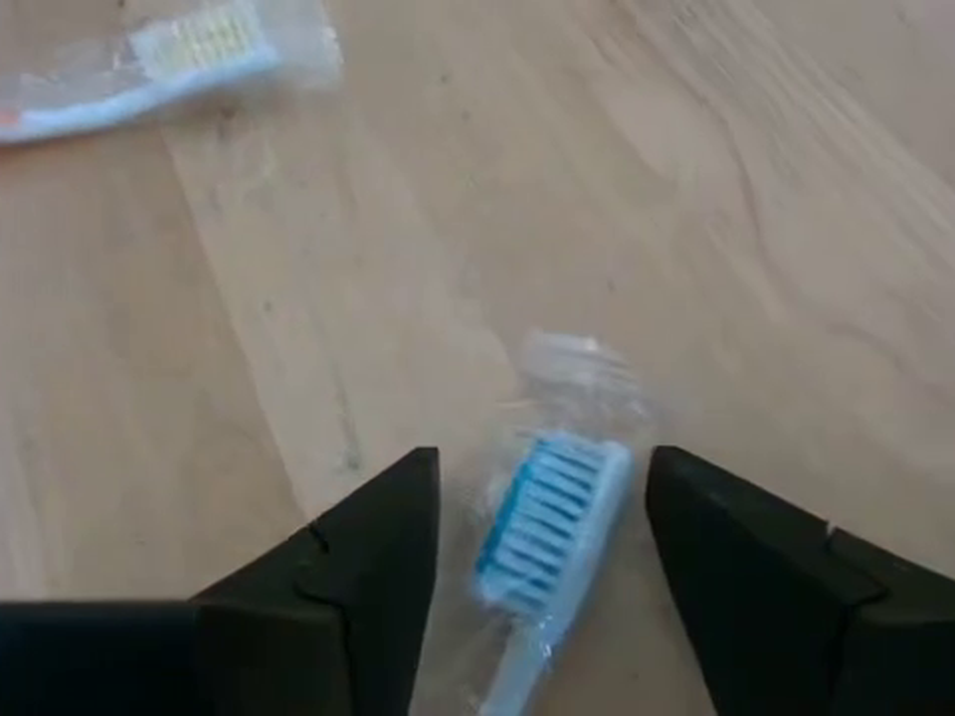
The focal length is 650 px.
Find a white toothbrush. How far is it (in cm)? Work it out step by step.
Pixel: (570, 488)
Opposite edges: (481, 552), (585, 593)
Size in the image = √((585 − 481)² + (593 − 552)²) = 112 px
Actual size ≈ 1.6 cm
Distance from the camera = focal length × actual size ÷ size in the image = 650 × 1.6 ÷ 112 = 9.3 cm
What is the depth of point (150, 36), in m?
0.139
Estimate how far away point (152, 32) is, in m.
0.139
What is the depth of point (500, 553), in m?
0.093
